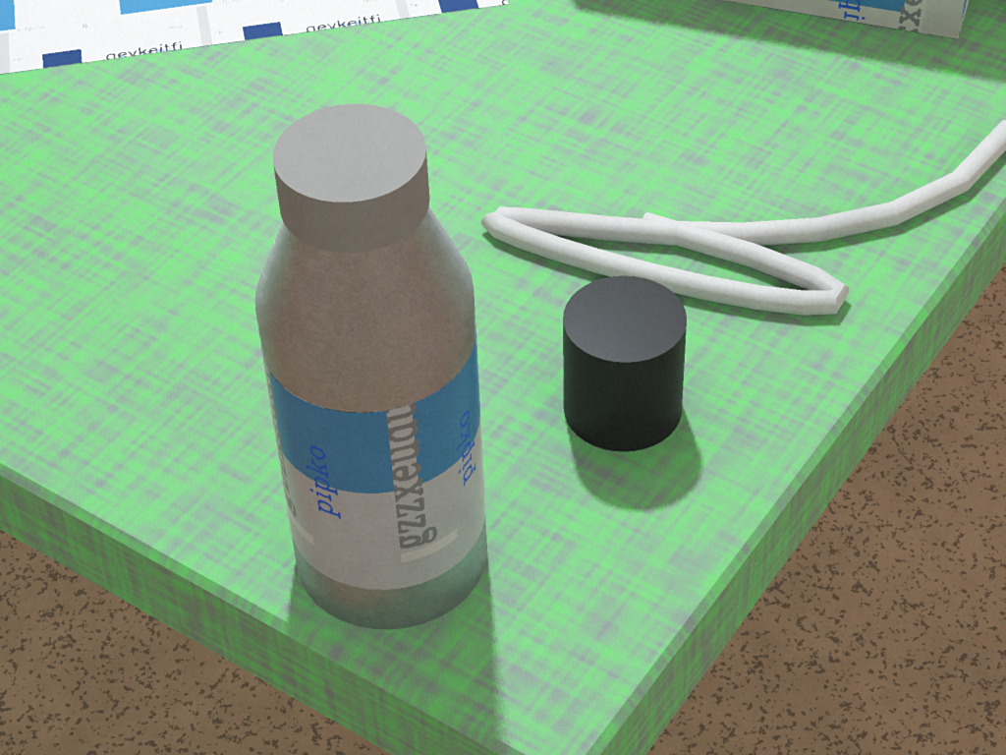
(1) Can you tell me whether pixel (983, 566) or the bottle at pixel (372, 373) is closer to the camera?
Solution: bottle at pixel (372, 373)
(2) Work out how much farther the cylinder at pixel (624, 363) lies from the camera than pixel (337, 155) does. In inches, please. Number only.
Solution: 3.4
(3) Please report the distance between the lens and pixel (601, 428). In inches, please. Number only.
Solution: 19.6
